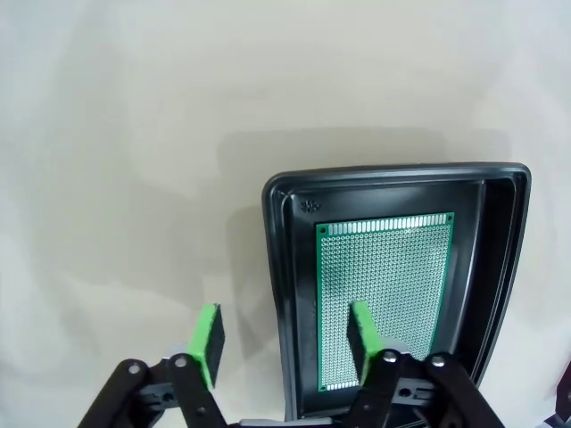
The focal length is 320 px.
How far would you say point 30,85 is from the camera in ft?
0.396

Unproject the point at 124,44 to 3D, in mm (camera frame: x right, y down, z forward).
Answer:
(-76, -82, 122)

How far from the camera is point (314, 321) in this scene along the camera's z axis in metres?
0.174

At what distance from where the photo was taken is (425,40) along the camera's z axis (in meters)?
0.134

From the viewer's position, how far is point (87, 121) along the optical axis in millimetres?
132

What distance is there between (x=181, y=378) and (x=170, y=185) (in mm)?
89

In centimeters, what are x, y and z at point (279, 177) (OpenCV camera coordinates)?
(-0.2, -1.5, 11.8)

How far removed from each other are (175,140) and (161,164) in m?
0.013

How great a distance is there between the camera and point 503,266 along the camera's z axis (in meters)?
0.150

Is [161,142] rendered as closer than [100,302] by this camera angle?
Yes

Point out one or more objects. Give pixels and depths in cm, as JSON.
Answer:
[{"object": "BCB", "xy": [384, 294], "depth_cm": 17.5}]

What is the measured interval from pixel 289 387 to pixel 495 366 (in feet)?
0.646

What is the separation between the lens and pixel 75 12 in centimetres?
11.2

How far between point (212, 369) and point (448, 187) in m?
0.146

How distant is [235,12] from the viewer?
12.4 cm

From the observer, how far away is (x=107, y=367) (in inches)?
7.01

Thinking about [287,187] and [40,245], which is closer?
[287,187]

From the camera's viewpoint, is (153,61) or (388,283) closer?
(153,61)
